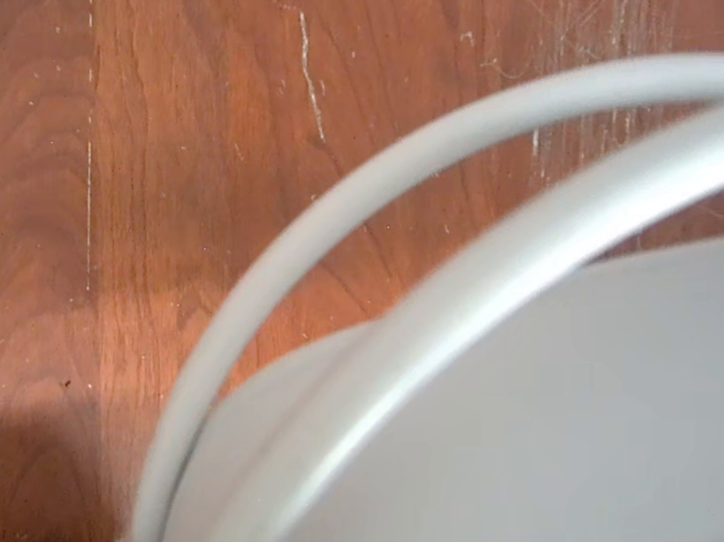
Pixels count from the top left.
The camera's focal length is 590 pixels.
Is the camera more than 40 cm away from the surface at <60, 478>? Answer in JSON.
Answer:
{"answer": false}
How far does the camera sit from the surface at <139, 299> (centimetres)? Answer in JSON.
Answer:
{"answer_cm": 22.2}
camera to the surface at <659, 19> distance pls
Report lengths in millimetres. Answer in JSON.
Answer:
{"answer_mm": 423}
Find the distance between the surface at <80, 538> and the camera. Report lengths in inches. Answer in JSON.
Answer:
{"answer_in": 8.5}
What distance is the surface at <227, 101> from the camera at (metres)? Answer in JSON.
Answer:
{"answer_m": 0.240}
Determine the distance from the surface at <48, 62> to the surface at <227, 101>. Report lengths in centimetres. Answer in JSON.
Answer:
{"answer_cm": 7.5}
